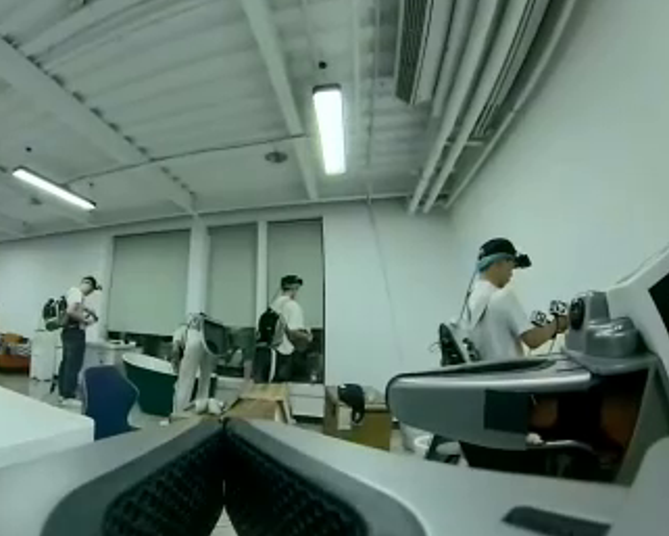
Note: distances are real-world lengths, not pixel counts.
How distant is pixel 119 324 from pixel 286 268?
2.77 m

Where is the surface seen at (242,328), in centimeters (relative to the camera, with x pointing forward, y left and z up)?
(414.5, 121.2, -83.7)

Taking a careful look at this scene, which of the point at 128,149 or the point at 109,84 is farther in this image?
the point at 128,149

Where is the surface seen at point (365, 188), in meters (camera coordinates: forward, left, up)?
(4.059, -0.412, 0.985)

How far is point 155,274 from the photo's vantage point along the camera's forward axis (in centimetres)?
422.3

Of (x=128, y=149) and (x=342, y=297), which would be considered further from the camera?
(x=342, y=297)

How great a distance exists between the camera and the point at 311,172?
3.47m

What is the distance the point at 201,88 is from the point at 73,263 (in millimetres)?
3911

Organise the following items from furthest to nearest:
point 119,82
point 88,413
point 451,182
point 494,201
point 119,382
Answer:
point 451,182 > point 494,201 > point 119,82 > point 119,382 > point 88,413

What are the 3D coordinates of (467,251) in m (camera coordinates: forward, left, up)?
(3.735, -1.521, 0.183)

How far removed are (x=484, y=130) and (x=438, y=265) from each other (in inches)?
72.34

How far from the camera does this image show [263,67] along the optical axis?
2.08m

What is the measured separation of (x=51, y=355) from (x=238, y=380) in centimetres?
310.2

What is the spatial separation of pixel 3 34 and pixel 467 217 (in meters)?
4.55

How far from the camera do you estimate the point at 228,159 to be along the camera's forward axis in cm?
326.2

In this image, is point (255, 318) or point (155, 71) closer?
point (155, 71)

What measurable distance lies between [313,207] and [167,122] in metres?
2.28

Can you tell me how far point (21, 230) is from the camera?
357.7 cm

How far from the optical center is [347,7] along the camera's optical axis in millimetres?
1697

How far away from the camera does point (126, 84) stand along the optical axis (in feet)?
6.21

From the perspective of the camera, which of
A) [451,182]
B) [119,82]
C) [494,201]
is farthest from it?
[451,182]

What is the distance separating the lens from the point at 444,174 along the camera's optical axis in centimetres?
325.9

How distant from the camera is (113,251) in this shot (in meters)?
4.23
